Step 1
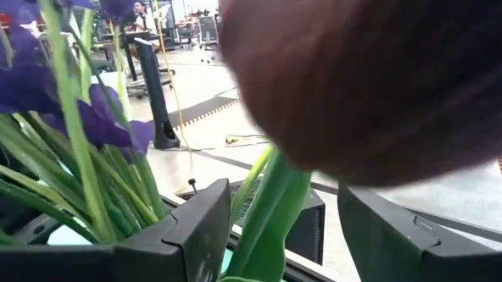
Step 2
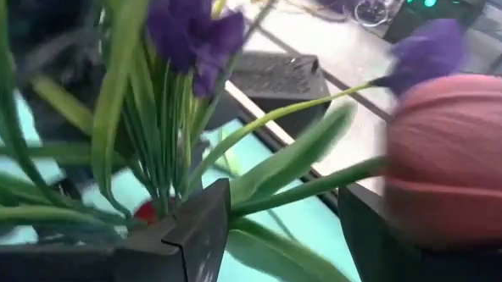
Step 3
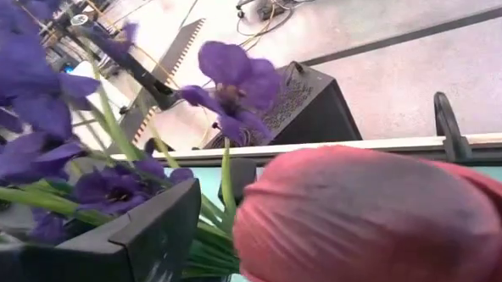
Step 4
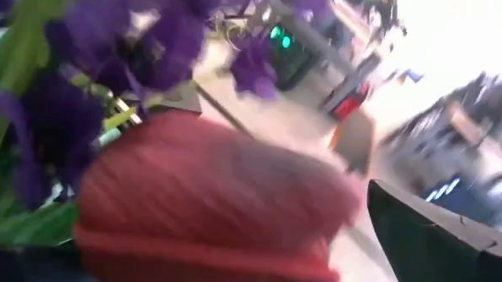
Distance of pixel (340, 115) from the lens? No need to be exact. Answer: It's 2.9 m away.
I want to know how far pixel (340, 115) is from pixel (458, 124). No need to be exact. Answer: ~1.2 m
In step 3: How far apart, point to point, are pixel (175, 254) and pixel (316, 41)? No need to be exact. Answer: Looks like 2.1 m.
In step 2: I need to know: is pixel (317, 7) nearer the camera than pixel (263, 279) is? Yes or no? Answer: no
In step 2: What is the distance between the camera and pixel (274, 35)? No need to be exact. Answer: Pixel (274, 35) sits about 2.0 m away.
